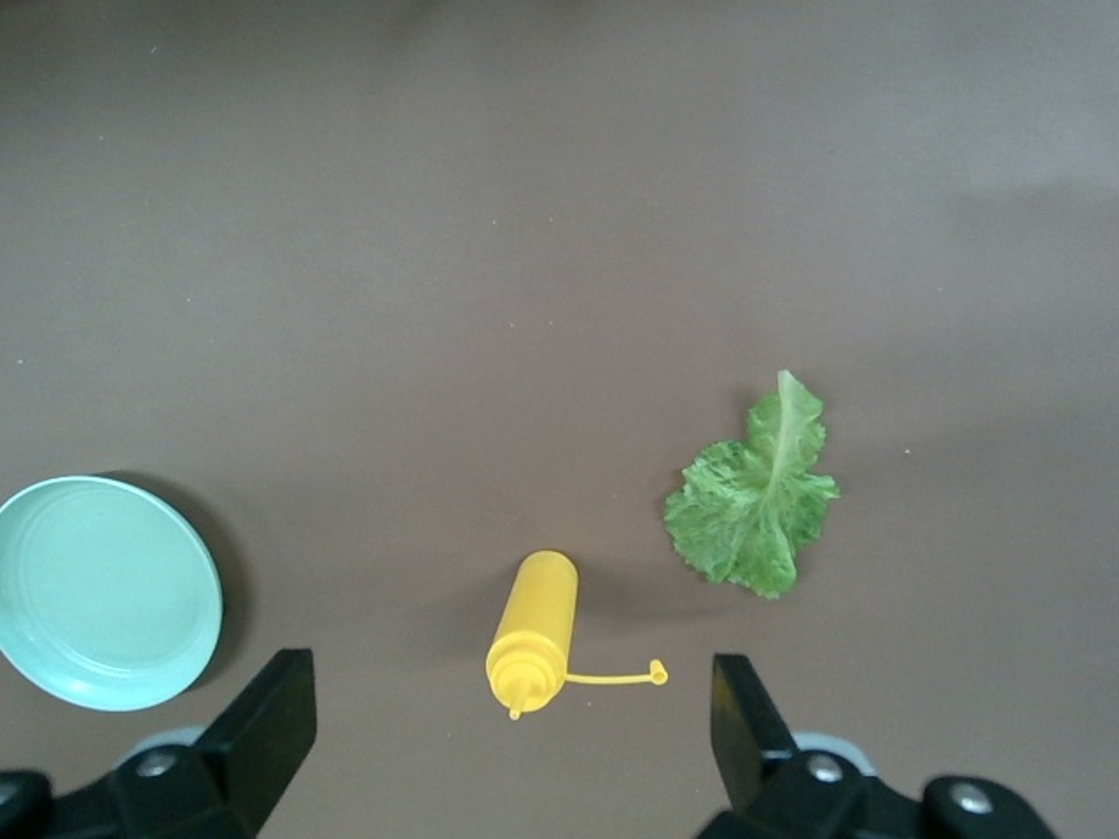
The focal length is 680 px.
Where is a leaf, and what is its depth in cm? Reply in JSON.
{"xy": [747, 507], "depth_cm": 49.3}
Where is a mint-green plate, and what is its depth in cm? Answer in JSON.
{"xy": [111, 589], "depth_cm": 54.7}
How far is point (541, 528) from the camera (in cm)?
52.3
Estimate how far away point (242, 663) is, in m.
0.559
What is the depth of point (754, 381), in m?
0.494
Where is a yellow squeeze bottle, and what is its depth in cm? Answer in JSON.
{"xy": [527, 663], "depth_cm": 38.2}
